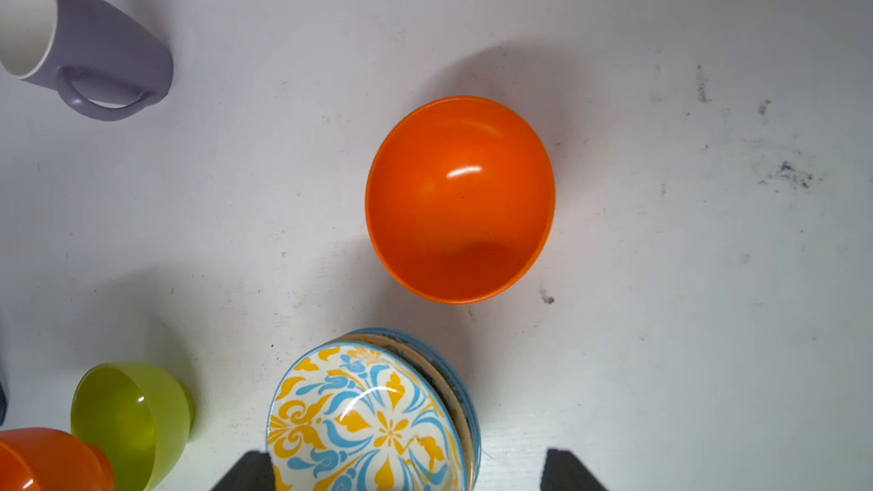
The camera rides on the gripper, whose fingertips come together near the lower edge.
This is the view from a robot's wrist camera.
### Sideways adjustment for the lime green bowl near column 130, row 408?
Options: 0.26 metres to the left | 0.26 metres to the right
0.26 metres to the left

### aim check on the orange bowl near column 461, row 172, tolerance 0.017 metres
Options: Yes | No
No

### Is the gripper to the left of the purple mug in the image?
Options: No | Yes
No

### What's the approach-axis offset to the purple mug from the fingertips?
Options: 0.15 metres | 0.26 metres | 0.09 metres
0.26 metres

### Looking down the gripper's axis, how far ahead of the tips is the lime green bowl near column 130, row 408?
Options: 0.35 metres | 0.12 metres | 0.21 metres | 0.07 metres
0.21 metres

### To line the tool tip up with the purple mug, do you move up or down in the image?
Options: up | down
up

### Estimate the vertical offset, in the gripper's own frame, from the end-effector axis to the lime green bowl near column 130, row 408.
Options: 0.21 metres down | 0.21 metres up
0.21 metres down

